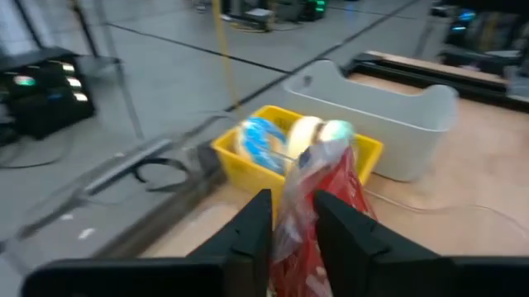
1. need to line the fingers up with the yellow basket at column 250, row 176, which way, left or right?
Left, I think.
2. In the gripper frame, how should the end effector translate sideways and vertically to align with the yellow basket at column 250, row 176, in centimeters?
You'd move 2.7 cm left and 6.7 cm down.
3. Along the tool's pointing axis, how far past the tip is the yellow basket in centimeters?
16.0 cm along the approach axis.
